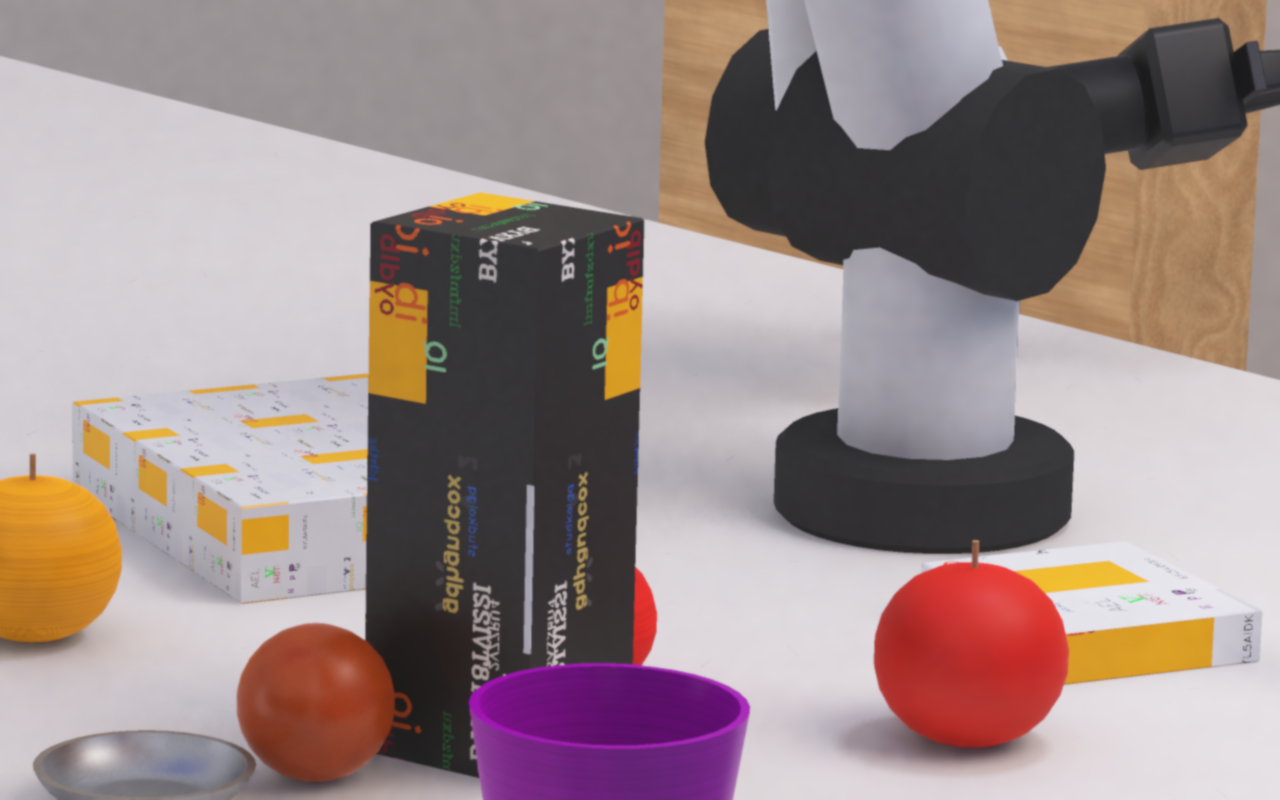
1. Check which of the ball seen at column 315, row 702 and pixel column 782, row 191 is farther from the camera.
Pixel column 782, row 191
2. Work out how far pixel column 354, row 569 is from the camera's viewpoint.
6.7 ft
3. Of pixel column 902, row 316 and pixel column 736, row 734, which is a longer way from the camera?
Pixel column 902, row 316
